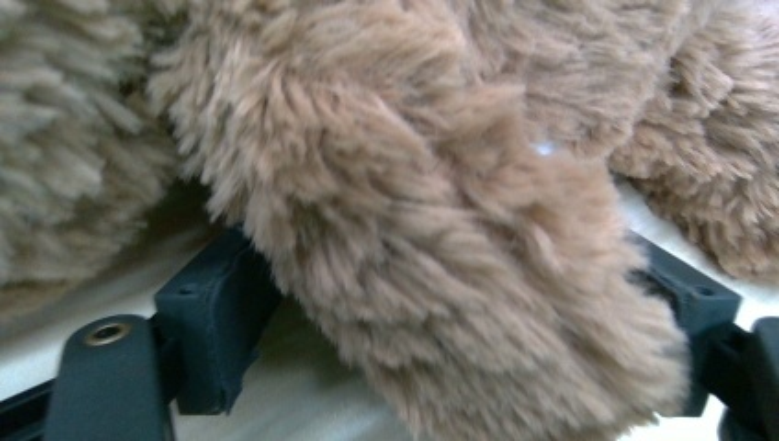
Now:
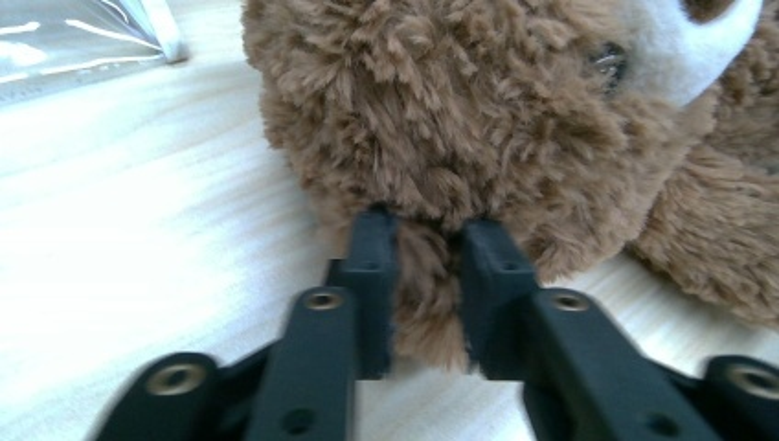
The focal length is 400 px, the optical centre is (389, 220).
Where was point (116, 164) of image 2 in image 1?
out of view
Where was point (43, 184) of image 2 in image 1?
out of view
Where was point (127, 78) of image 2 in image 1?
out of view
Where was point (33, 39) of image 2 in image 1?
out of view
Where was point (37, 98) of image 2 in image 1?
out of view
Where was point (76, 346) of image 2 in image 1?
out of view
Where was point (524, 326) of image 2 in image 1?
on the gripper
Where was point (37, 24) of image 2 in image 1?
out of view
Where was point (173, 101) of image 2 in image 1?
out of view
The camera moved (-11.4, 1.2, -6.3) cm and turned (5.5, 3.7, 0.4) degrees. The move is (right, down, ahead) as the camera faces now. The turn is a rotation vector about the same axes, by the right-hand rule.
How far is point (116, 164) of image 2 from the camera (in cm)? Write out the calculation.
In image 1: out of view, so can't triangulate
Depth by eye ≈ 14.8 cm
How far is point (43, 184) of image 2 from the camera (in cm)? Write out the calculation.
In image 1: out of view, so can't triangulate
Depth by eye ≈ 13.7 cm
